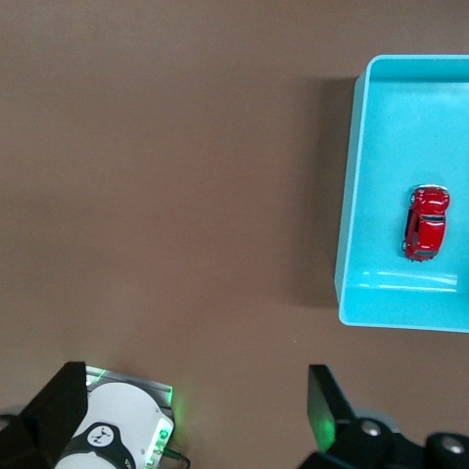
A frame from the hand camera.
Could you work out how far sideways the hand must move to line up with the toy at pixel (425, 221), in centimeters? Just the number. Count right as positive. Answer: 28.1
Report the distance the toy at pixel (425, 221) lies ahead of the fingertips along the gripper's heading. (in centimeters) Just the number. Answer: 34.3
